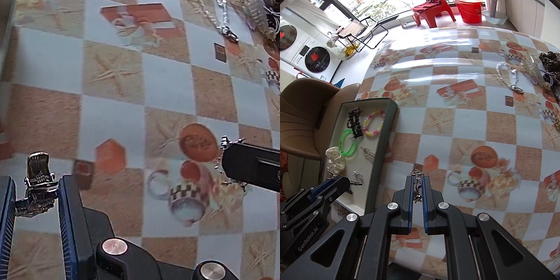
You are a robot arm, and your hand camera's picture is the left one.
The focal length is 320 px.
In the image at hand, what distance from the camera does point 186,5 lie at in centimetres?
40.4

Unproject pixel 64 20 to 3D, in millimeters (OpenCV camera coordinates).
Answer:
(-76, -124, 310)

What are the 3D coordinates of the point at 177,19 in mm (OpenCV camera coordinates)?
(54, -149, 387)

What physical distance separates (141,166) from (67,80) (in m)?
0.108

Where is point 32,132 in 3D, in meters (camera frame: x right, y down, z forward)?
(-0.092, -0.006, 0.264)

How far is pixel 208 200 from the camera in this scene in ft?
1.085

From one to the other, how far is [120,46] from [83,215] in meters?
0.264

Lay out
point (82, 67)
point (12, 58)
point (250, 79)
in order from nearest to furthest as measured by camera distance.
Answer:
point (12, 58) → point (82, 67) → point (250, 79)

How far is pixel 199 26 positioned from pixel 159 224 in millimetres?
254

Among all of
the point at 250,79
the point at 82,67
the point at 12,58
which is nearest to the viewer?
the point at 12,58

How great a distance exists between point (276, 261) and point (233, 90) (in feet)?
0.726

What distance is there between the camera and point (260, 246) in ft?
1.157

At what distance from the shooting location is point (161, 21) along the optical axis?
372mm

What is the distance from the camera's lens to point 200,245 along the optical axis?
0.313 meters

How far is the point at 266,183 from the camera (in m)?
0.153

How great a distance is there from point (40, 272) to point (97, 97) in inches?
6.59

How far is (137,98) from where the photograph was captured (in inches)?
12.73

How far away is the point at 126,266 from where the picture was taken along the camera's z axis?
0.258 ft

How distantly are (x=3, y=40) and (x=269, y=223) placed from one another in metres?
0.366

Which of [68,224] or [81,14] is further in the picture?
[81,14]

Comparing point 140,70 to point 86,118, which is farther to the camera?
point 140,70

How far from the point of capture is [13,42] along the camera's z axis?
27.7 centimetres

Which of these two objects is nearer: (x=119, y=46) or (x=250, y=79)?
(x=119, y=46)
